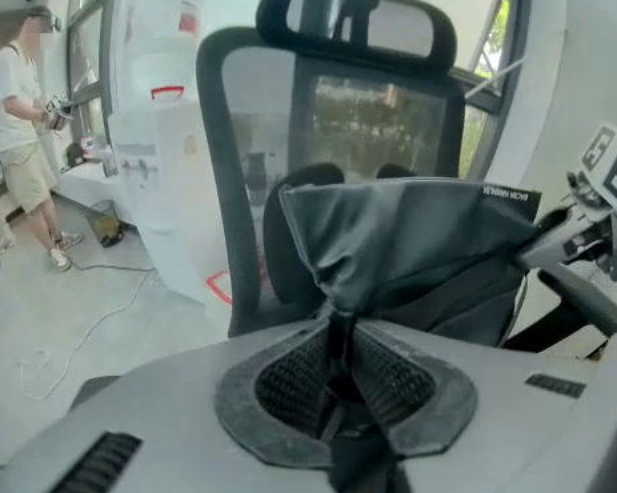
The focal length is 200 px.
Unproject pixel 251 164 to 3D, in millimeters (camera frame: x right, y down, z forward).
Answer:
(-85, -117, 275)

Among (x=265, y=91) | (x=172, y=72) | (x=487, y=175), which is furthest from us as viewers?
(x=487, y=175)

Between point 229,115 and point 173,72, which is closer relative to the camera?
point 229,115

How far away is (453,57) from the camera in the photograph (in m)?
0.220

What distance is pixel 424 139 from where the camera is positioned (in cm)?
30.7

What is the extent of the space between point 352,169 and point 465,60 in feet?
3.669

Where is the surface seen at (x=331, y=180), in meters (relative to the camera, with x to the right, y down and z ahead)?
(0.033, -0.100, 0.291)

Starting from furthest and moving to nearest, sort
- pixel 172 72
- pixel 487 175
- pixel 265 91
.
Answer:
pixel 487 175 → pixel 172 72 → pixel 265 91

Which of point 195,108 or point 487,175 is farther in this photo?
point 487,175

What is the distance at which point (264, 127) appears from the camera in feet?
0.860

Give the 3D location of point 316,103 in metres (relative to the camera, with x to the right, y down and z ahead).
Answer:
(0.007, -0.217, 0.260)

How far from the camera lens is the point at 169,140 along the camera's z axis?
1.595 ft

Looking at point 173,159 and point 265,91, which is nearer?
point 265,91

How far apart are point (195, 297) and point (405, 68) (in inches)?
42.45

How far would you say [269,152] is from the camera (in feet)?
0.900

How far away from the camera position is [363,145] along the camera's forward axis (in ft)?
0.957

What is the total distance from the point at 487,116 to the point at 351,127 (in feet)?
3.020

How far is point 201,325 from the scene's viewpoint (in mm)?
821

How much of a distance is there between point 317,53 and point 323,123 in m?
0.119

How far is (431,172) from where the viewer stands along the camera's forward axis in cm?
33.0

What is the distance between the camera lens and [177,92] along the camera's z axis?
484 mm

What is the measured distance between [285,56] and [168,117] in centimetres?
42.9

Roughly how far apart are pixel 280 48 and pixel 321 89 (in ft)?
0.305
